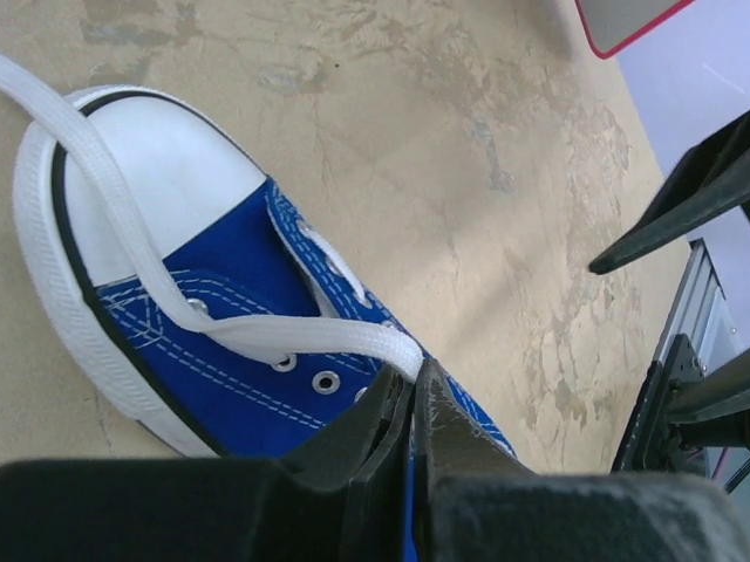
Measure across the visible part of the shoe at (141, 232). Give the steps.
Actual size ≈ 7.9 cm
Edges: (48, 314), (239, 147)
Apparent size = √((239 - 48)² + (314 - 147)²) = 254 px
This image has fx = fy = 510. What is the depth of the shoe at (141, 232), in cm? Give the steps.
Depth = focal length · actual size / apparent size = 510 · 7.9 / 254 = 15.9 cm
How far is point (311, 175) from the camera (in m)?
0.248
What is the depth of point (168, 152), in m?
0.157
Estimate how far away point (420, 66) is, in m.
0.328
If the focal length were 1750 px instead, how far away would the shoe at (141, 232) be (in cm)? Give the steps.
Depth = focal length · actual size / apparent size = 1750 · 7.9 / 254 = 54.4 cm
